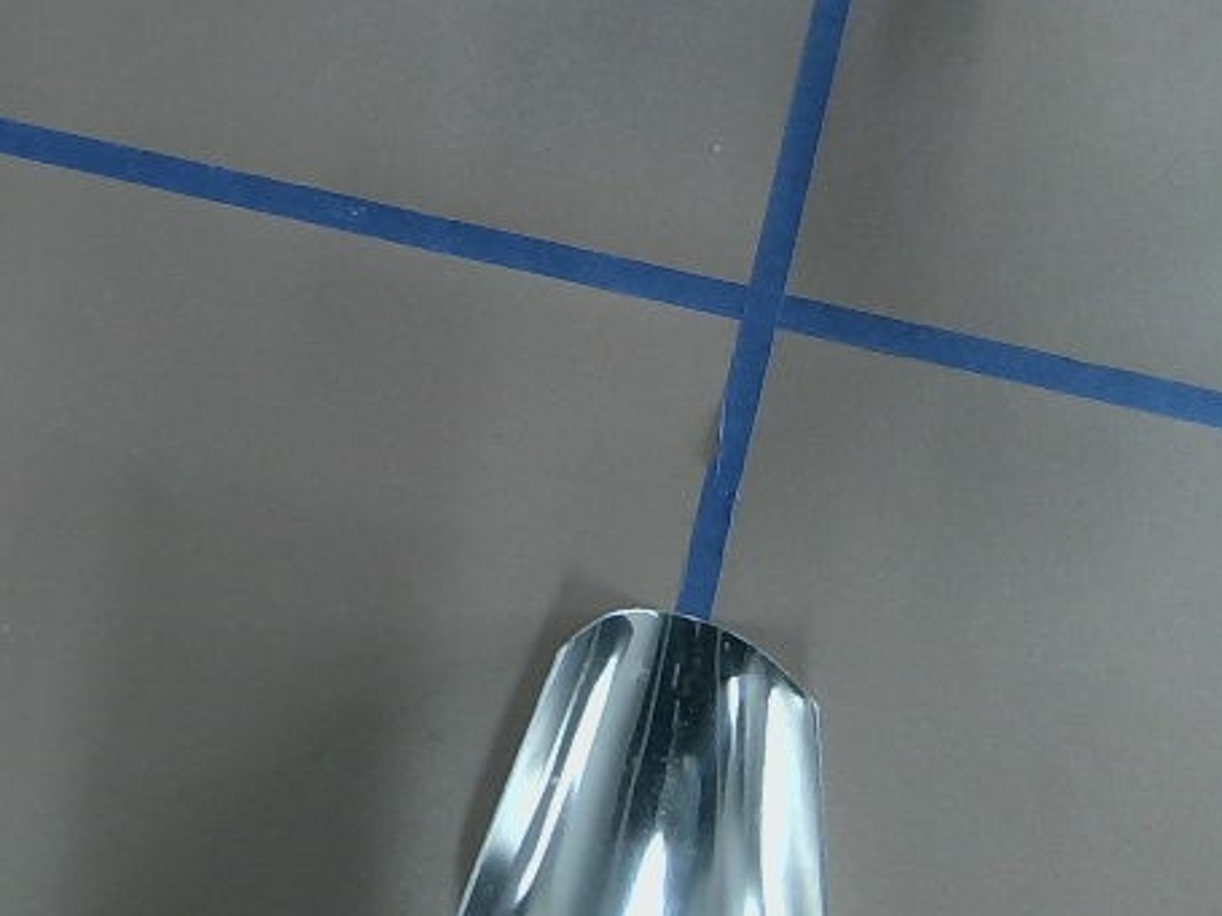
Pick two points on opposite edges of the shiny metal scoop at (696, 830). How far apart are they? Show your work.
Real span ~ 8.7 cm
Endpoints: (490, 830), (820, 830)
Apparent span = 820 - 490 = 330 px
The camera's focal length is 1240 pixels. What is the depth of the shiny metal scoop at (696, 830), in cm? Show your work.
Depth = focal length * real span / apparent span = 1240 * 8.7 / 330 = 32.7 cm
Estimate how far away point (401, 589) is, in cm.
34.7
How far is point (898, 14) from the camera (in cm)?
35.2
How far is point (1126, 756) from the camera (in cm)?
34.0
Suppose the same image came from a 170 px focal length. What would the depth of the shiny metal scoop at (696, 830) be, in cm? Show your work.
Depth = focal length * real span / apparent span = 170 * 8.7 / 330 = 4.5 cm
